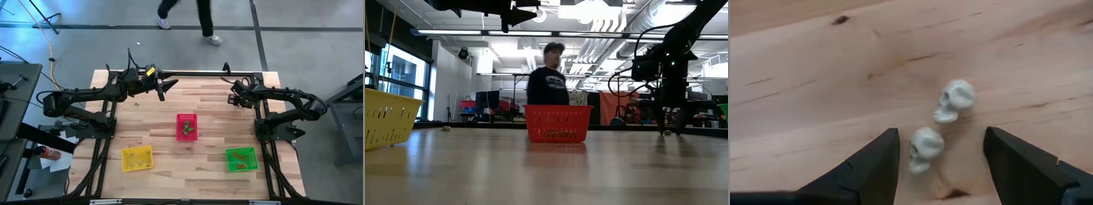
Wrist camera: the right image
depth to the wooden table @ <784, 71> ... 107 millimeters
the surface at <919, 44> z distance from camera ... 101 millimeters
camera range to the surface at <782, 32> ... 104 millimeters
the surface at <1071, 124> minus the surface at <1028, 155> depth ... 24 millimeters
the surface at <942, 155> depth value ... 108 millimeters
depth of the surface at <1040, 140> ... 103 millimeters
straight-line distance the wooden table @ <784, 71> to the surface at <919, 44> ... 57 millimeters
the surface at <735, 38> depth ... 106 millimeters
